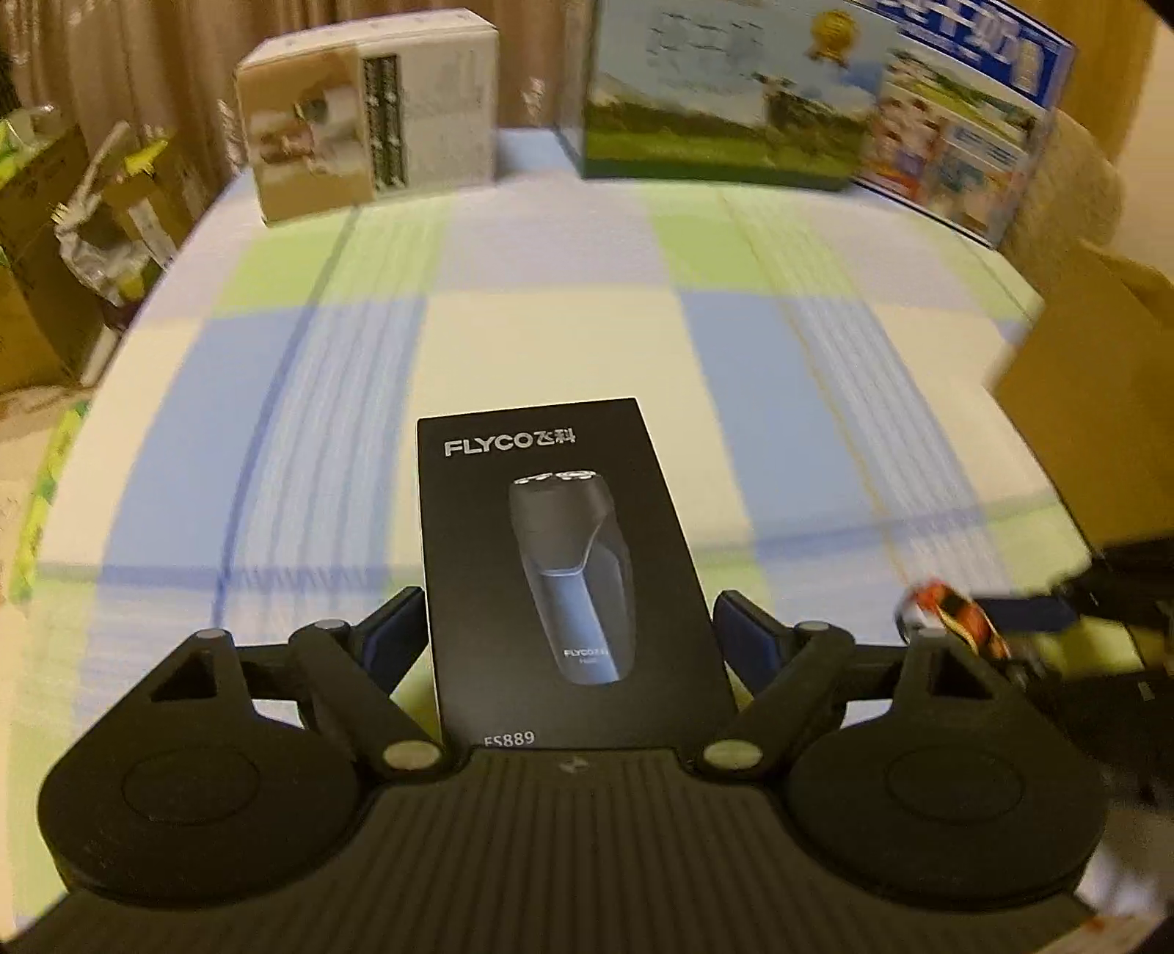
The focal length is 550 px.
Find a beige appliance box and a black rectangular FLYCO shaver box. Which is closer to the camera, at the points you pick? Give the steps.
Beige appliance box: at (360, 111), depth ≈ 29.6 cm
Black rectangular FLYCO shaver box: at (569, 617), depth ≈ 12.9 cm
Compare the depths: 12.9 < 29.6
Answer: black rectangular FLYCO shaver box
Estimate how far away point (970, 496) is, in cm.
23.9
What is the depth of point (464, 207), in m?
0.361
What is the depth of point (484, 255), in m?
0.323
